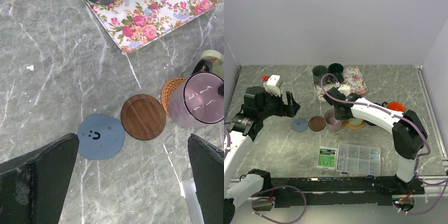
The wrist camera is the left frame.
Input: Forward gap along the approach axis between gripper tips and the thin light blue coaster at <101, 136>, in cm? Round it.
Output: That'd be 12 centimetres.
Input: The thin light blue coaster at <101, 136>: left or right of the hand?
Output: Confirmed: left.
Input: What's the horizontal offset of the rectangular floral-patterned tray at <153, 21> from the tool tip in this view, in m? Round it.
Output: Roughly 0.03 metres right.
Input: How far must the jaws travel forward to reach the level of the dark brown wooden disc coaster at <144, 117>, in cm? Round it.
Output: Still 16 centimetres.
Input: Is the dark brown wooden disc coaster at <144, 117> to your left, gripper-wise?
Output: No
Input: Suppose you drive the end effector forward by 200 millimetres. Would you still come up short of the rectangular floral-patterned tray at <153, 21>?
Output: Yes
